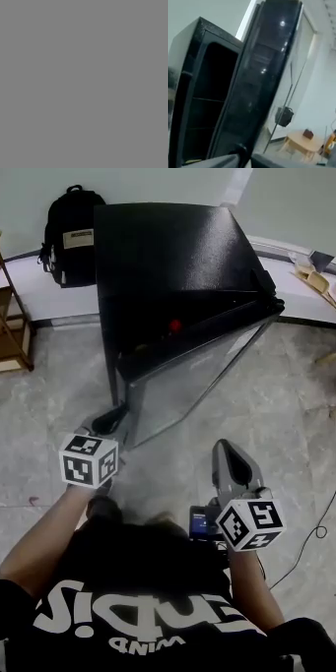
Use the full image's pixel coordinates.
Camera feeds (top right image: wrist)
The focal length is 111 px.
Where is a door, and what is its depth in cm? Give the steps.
Location: (262, 75)
Endpoints: (234, 73), (277, 87)
Size in the image = √((277 − 234)² + (87 − 73)²) = 45 px
Physical size ≈ 4.4 cm
Depth = focal length × physical size / size in the image = 111 × 4.4 / 45 = 10.9 cm
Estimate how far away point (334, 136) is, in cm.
216.6
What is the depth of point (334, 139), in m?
2.172
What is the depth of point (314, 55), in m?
2.206
